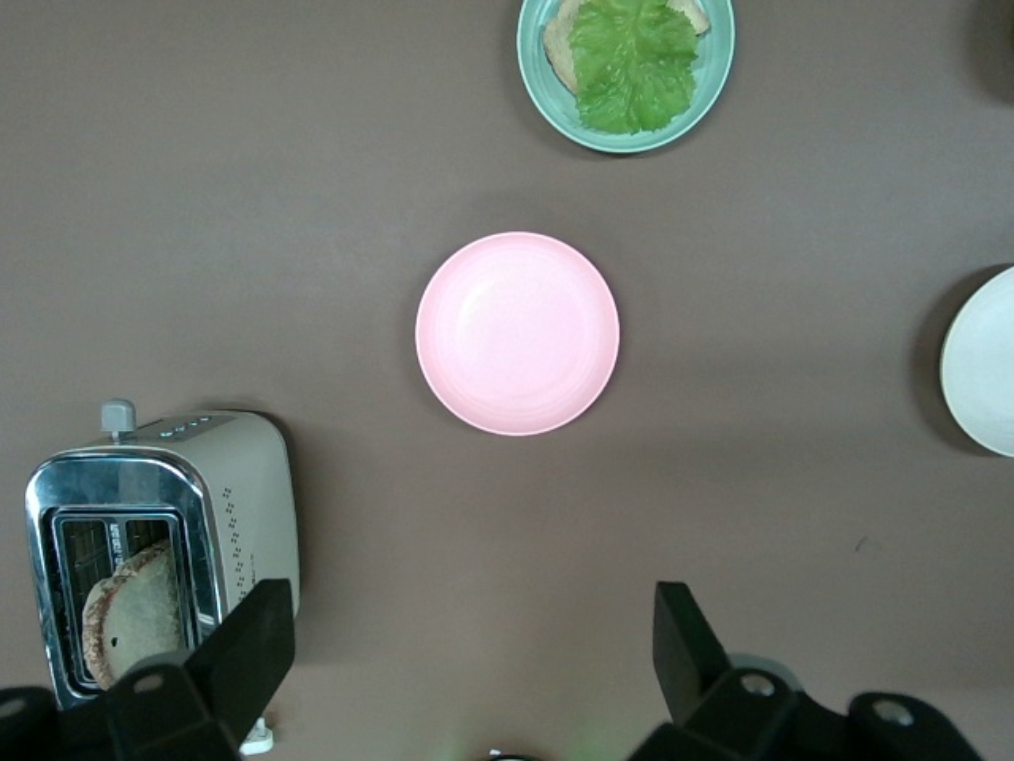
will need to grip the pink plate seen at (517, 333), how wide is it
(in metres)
The pink plate seen at (517, 333): about 0.202 metres.
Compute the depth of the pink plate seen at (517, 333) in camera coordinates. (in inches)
About 24.5 inches.
